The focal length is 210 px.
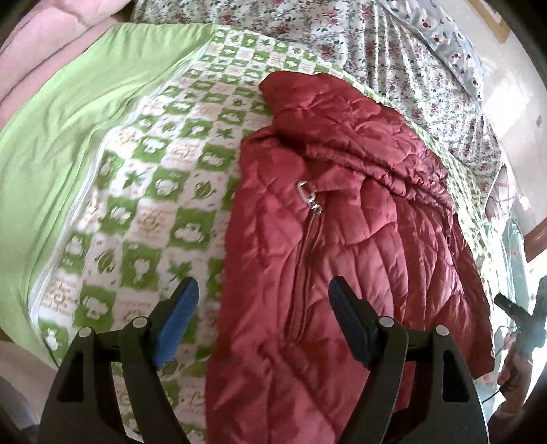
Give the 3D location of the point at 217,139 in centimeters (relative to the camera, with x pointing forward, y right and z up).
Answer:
(25.8, -6.1, 11.1)

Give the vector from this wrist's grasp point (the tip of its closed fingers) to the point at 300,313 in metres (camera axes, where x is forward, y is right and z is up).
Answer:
(0.021, 0.029, -0.035)

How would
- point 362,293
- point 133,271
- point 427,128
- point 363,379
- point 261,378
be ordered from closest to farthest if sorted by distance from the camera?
point 261,378, point 363,379, point 133,271, point 362,293, point 427,128

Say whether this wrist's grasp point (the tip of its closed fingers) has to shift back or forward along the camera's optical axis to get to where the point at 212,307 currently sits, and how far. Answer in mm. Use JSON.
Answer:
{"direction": "forward", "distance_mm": 45}

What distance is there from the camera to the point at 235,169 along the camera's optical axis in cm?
24.6

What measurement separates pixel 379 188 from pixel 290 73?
238mm

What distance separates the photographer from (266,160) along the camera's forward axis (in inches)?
8.87

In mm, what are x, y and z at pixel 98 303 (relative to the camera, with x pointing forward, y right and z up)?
(137, -149, -72)

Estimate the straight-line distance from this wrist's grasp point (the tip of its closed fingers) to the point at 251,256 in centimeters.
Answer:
2.8

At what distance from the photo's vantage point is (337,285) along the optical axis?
0.101 meters

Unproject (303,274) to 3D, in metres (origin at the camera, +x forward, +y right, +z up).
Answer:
(0.180, 0.035, -0.044)

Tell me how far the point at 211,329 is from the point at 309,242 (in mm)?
125

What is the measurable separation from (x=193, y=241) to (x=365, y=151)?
0.236m

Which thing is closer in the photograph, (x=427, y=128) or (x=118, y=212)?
(x=118, y=212)

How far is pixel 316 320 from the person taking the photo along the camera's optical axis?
0.504 ft

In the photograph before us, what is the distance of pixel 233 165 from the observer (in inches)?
9.76

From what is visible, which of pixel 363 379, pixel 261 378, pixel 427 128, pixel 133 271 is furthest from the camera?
pixel 427 128

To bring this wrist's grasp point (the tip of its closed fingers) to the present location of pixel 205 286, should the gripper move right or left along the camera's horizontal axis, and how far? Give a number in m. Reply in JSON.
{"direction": "left", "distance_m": 0.051}

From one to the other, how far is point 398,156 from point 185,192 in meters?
0.304

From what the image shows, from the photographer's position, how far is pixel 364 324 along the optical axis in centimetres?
7.0

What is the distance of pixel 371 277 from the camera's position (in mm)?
202

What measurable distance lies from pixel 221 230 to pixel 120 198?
0.377 feet

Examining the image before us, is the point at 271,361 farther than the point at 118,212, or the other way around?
the point at 118,212

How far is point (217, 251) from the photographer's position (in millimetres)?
196

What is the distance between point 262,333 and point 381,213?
0.721 feet

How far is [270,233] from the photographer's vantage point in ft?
0.582

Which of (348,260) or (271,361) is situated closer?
(271,361)
